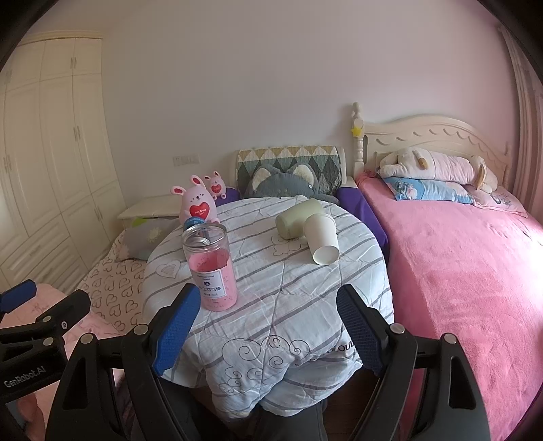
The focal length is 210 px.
camera frame is x right, y up, z backward. where is the white paper cup, in inches?
[4.1, 0.4, -16.2]
Find the pink rabbit toy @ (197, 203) in the camera frame (x right, y up, z backward) and report its coordinates in inches.
[-7.7, 3.3, -21.9]
